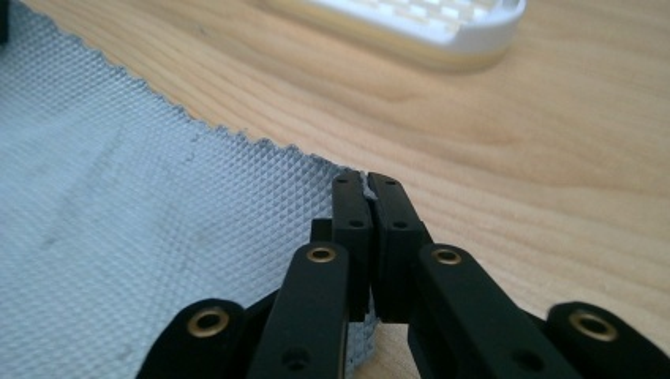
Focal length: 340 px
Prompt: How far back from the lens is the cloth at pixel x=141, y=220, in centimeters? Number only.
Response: 12.0

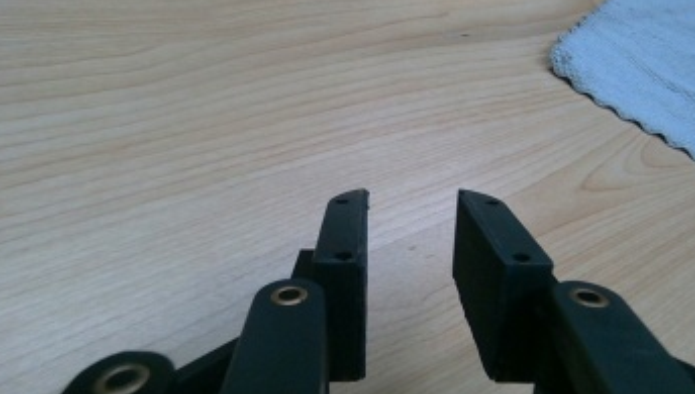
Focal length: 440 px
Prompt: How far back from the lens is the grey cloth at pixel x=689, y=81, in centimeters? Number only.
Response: 25.5

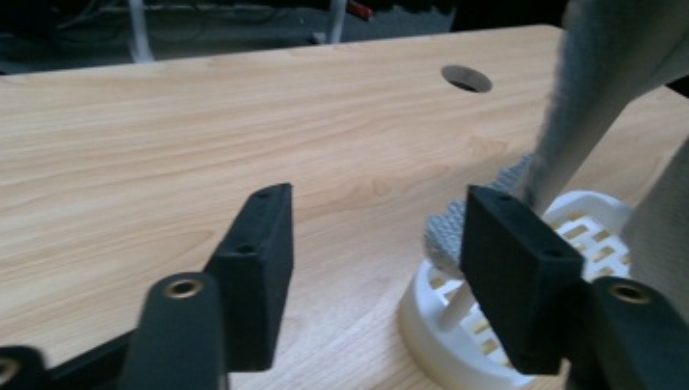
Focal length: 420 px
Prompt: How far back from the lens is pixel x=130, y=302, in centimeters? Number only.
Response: 17.8

